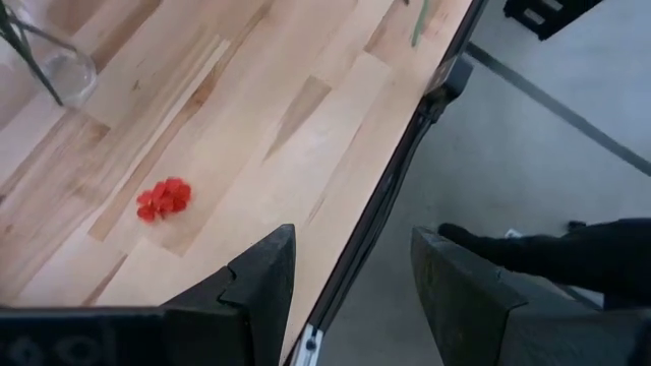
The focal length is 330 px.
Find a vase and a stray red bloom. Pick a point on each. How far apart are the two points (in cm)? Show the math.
Vase: at (66, 66), depth ≈ 33.3 cm
Stray red bloom: at (161, 201), depth ≈ 32.0 cm
Difference in the image plane ≈ 17.3 cm
Depth difference = 33.3 - 32.0 = 1.3 cm
Distance = sqrt(difference in the image plane^2 + depth difference^2) = sqrt(17.3^2 + 1.3^2) = 17.3 cm
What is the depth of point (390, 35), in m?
0.424
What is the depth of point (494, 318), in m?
0.062
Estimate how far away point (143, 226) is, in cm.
32.3
